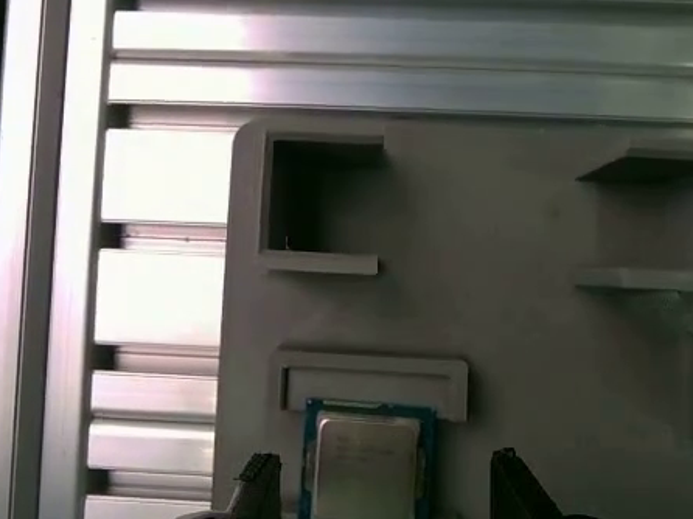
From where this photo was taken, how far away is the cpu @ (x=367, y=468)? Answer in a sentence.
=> The camera is 178 millimeters from the cpu @ (x=367, y=468).
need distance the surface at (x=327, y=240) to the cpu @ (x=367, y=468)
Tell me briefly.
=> roughly 68 millimeters
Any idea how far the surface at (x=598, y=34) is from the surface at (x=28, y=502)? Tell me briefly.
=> roughly 243 millimeters
